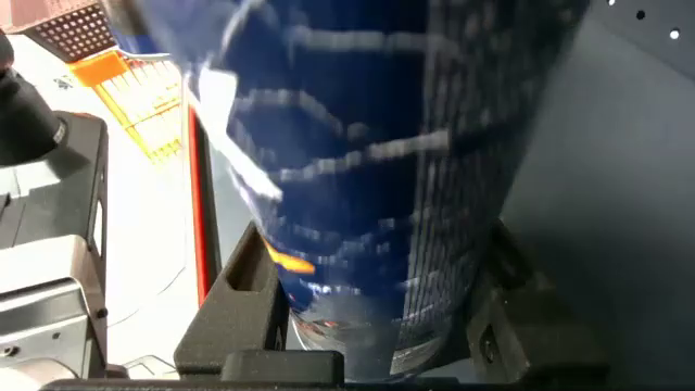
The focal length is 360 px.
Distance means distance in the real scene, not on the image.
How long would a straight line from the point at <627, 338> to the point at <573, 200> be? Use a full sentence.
The segment joining the point at <627, 338> and the point at <573, 200> has a length of 71 mm.
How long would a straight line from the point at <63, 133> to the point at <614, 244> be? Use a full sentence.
The segment joining the point at <63, 133> and the point at <614, 244> has a length of 531 mm.
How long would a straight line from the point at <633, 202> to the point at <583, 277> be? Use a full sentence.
The segment joining the point at <633, 202> and the point at <583, 277> has a length of 55 mm.
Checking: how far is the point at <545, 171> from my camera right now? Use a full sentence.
The range from the camera to the point at <545, 171> is 202 mm.
